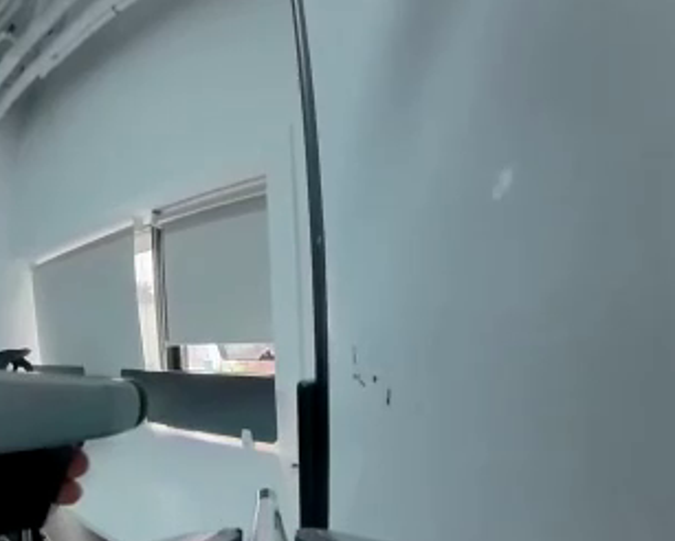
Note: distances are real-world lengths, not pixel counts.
[INFO] Euclidean distance point (155, 379) to point (377, 522): 51.5 inches
[INFO] point (519, 236)/point (432, 82) closer to camera: point (519, 236)
[INFO] Distance (point (432, 416), point (163, 225)): 66.7 inches
[INFO] more remote of point (377, 522) and point (240, 73): point (240, 73)
[INFO] depth of point (163, 225): 61.2 inches
[INFO] nearest pick (point (155, 379), point (432, 416)): point (432, 416)
